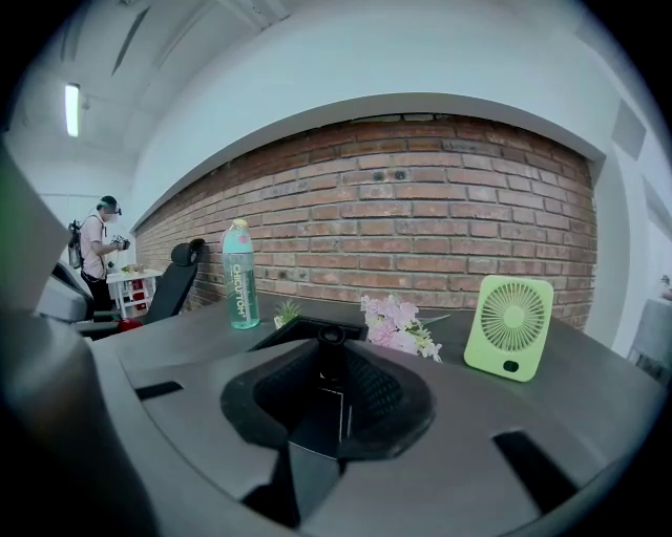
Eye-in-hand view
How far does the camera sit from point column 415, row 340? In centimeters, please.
Depth: 22.3 cm.
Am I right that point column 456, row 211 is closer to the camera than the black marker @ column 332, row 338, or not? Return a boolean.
False
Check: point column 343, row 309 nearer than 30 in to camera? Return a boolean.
True
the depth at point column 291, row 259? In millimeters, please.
627 mm.
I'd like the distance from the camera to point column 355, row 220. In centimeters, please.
53.0 cm from the camera.
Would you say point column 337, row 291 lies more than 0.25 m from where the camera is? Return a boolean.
True
